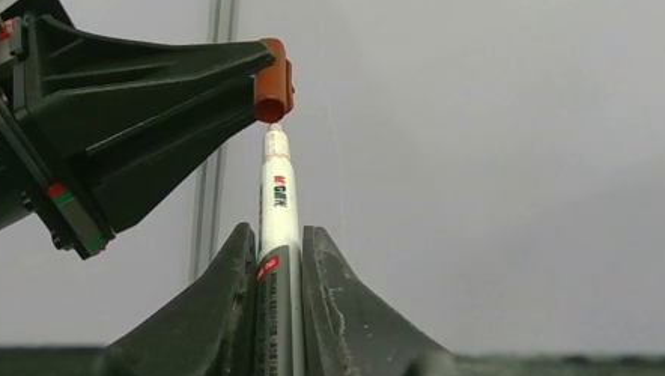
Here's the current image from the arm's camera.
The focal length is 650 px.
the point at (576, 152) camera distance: 734 millimeters
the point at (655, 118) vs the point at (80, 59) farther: the point at (655, 118)
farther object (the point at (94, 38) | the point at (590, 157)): the point at (590, 157)
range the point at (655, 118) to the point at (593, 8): 134 millimeters
